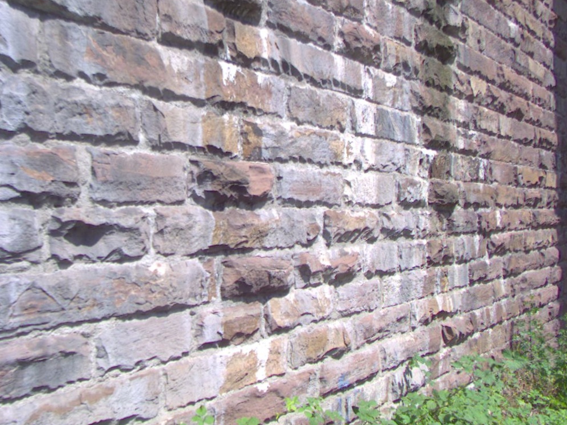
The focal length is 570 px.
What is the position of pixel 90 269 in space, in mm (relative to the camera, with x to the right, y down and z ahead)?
(-651, 185, 1839)

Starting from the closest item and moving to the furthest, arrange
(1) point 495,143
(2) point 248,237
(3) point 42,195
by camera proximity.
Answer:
(3) point 42,195, (2) point 248,237, (1) point 495,143

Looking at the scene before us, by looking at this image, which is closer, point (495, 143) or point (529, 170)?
point (495, 143)

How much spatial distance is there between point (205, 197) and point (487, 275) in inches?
138

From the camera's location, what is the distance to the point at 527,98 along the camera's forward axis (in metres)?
6.15

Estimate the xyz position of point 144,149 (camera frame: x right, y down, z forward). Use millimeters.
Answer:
(-527, -234, 2123)

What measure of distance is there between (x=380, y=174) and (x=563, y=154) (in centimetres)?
444

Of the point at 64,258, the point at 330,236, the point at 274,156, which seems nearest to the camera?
the point at 64,258

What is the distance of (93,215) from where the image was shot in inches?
71.8

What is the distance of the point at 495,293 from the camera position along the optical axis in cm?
545

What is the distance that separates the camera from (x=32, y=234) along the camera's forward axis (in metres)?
1.61

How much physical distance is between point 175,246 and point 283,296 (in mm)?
799

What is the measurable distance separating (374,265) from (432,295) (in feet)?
3.19

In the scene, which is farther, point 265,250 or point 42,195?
point 265,250

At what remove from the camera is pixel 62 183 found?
1.71 metres

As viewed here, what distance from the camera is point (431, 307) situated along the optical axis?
169 inches

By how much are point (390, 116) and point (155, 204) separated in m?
2.02

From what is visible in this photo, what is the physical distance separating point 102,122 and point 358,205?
1905mm

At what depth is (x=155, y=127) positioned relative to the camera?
220cm

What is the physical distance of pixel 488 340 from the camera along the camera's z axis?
5.30 m

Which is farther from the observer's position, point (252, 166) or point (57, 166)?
point (252, 166)

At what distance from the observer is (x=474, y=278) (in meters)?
5.02

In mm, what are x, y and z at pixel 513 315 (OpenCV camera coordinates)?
(2136, 959, 5852)
